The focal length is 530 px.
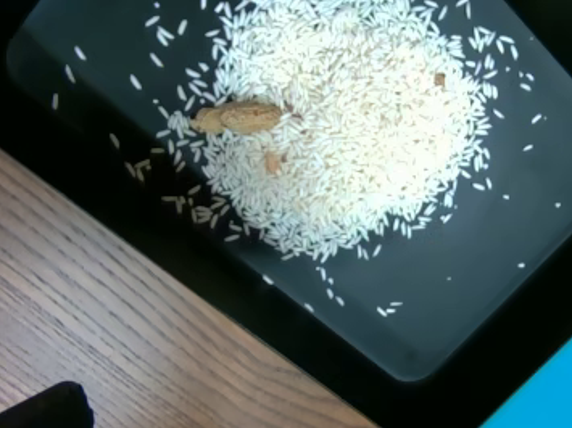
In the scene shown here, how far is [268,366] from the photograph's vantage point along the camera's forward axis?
267mm

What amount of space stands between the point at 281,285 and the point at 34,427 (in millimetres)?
175

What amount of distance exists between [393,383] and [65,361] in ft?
0.536

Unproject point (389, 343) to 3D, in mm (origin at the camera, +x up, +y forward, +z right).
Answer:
(-66, 262, 53)

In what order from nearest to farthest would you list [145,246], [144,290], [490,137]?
[145,246] → [490,137] → [144,290]

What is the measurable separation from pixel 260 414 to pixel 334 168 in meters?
0.136

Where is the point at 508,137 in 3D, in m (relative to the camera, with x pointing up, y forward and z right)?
(0.036, 0.234, 0.103)

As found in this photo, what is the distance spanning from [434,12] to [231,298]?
151 mm

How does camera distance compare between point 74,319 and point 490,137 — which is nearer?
point 490,137

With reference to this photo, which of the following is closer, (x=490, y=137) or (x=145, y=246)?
(x=145, y=246)

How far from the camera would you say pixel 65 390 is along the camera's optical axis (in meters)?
0.092

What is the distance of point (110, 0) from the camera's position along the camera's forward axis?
220mm

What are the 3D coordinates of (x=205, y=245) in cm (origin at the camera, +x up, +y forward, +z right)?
(-1.4, 24.5, -3.6)

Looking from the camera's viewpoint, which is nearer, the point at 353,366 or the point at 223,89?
the point at 223,89

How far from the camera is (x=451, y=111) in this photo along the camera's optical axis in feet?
0.755

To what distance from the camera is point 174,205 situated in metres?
0.242

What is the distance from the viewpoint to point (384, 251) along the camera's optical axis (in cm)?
24.8

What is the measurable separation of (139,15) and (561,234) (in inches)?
8.56

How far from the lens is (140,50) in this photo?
0.225 m

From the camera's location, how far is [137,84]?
0.228 metres

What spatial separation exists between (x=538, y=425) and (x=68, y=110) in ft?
0.939

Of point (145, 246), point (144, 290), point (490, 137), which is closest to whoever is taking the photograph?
point (145, 246)

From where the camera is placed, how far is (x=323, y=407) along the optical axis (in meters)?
0.274
